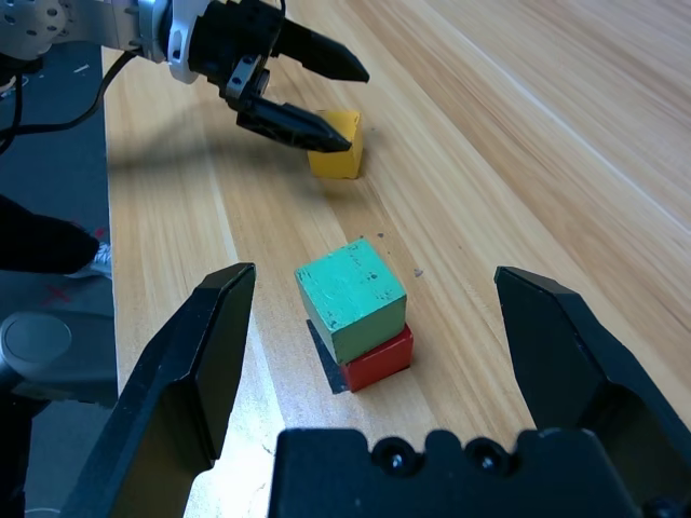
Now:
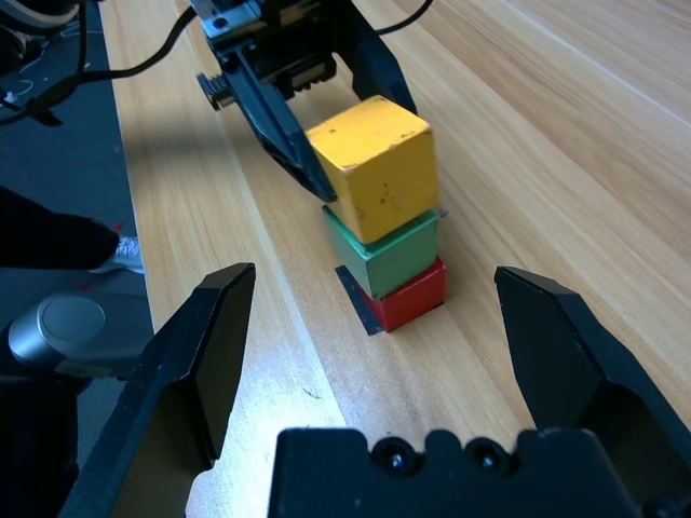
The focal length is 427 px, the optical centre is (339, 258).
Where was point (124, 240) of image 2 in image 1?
[104, 247]
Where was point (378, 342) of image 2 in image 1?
[342, 402]
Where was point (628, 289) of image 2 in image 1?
hidden
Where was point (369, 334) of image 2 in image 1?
[334, 392]
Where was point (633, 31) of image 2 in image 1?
[611, 107]
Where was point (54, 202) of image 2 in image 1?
[36, 202]
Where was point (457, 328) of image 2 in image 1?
[420, 393]
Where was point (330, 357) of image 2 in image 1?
[293, 414]
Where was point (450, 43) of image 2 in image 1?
[440, 99]
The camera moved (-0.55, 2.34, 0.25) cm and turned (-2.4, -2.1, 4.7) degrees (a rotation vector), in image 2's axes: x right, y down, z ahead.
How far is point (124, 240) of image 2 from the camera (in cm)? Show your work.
Same point in image 1: (104, 247)
Lens distortion: small
Corrected for the turn = (104, 247) rotated by (2.4, 2.1, -4.7) degrees = (123, 248)
Disparity in y = 248 - 240 = 8 px, too small to triangulate
Estimated depth ≈ 125.3 cm
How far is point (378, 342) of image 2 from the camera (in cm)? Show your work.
Same point in image 1: (342, 402)
Lens distortion: small
Corrected for the turn = (342, 402) rotated by (2.4, 2.1, -4.7) degrees = (368, 381)
Disparity in y = 381 - 342 = 39 px
Pixels from centre = 381 - 258 = 123 px
Depth = (focal length × move down - pixels from centre × move ahead) / disparity = (427 × 2.34 - 123 × 0.25) / 39 = (999.18 - 30.75) / 39 = 968.43 / 39 = 24.8 cm
